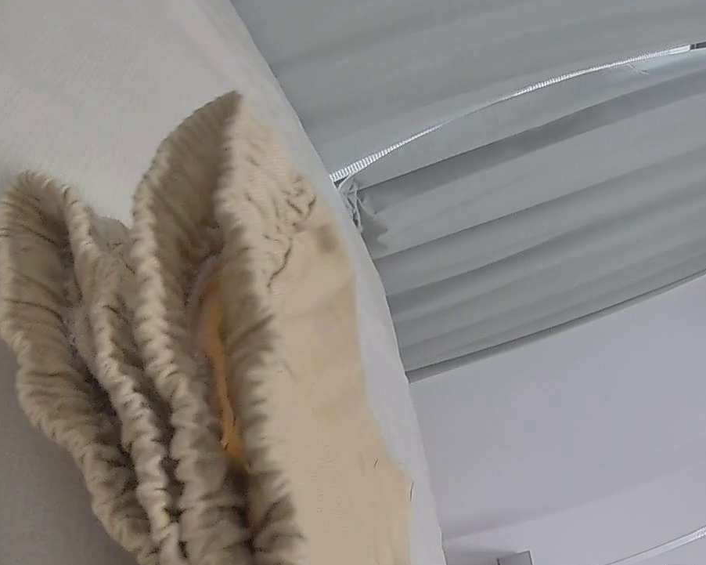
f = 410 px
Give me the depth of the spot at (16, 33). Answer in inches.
4.4
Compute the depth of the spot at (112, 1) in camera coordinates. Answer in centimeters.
20.4
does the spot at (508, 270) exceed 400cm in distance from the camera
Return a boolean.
false
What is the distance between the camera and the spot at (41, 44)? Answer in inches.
4.9
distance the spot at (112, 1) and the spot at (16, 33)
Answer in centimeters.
12.5
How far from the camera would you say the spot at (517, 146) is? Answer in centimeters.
136.7
